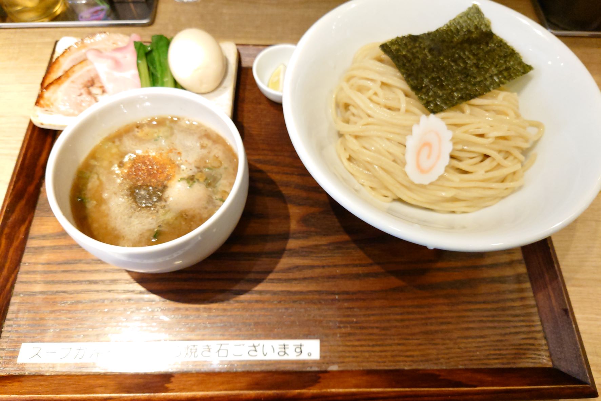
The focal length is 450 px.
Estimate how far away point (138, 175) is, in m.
0.32
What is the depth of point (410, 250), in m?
0.35
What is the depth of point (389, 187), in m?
0.34
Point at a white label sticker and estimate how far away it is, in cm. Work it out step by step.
Location: (171, 351)
Opposite edges: (19, 354), (317, 349)
Apparent size = sqrt((317 - 19)^2 + (354 - 349)^2) = 298 px
True size ≈ 20.0 cm
Depth = focal length * true size / apparent size = 450 * 20.0 / 298 = 30.2 cm
